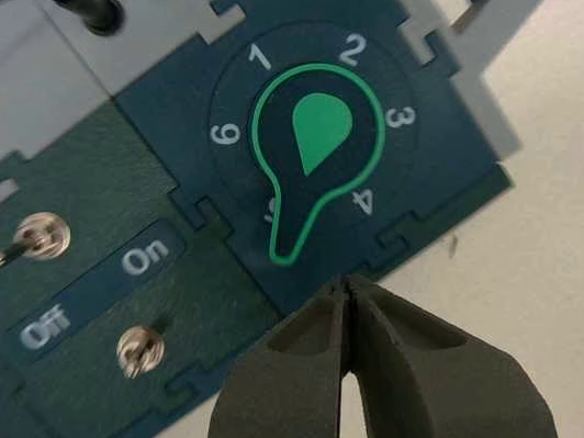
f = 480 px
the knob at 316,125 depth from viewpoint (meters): 0.146
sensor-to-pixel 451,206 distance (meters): 0.174
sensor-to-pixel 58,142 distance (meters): 0.166
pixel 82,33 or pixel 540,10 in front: pixel 82,33
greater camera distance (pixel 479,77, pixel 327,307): pixel 479,77
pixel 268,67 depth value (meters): 0.163
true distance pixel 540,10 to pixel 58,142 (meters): 0.241
